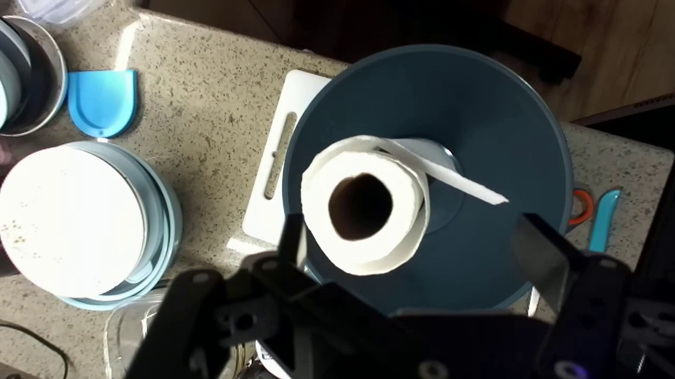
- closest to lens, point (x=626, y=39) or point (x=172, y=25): point (x=172, y=25)
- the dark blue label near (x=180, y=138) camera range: can't see any dark blue label
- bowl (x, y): (x=490, y=131)
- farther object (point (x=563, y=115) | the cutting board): point (x=563, y=115)
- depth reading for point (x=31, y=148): 611 mm
